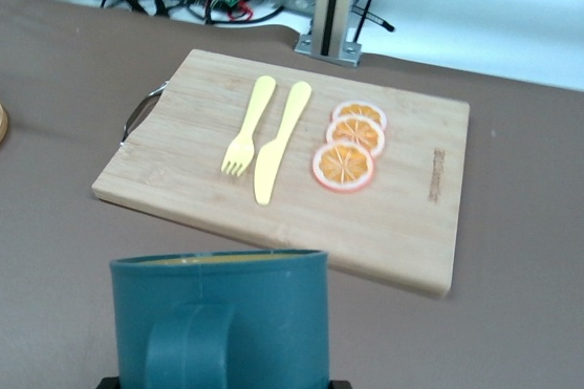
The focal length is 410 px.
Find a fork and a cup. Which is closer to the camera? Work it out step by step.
Fork: at (240, 151), depth ≈ 39.3 cm
Cup: at (221, 331), depth ≈ 10.3 cm
Depths: 10.3 < 39.3
Answer: cup
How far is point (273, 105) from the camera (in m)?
0.43
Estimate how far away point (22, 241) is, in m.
0.37
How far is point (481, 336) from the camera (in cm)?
31.4
